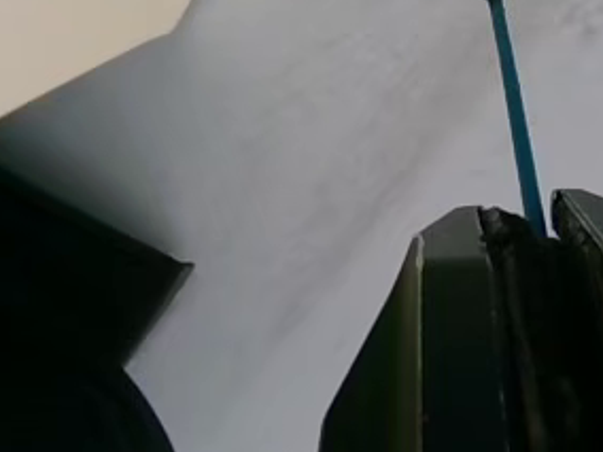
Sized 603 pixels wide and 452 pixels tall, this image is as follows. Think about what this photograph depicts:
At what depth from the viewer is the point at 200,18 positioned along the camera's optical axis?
77.2 centimetres

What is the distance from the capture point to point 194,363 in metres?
0.940

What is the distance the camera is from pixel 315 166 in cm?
81.7

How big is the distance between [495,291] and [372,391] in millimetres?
14

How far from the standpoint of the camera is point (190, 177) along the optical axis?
860 millimetres

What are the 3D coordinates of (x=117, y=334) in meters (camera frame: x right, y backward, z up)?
(-0.180, -0.865, -0.107)

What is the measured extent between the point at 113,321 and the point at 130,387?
91mm

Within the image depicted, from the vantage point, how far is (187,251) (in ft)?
2.934

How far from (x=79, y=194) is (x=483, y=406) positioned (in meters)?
0.875

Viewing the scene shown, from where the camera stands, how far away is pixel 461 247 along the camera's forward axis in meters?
0.076

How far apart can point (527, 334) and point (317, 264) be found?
2.612 ft

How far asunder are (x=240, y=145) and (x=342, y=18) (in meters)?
0.168

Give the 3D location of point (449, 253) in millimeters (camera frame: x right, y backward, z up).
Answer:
(13, -74, -2)

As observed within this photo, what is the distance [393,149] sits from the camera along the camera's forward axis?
0.789 m

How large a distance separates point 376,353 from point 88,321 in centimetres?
82.0

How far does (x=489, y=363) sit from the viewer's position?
2.47 inches

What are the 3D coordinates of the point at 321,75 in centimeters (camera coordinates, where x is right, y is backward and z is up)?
(1.9, -77.1, 13.9)

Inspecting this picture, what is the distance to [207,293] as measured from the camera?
0.908m
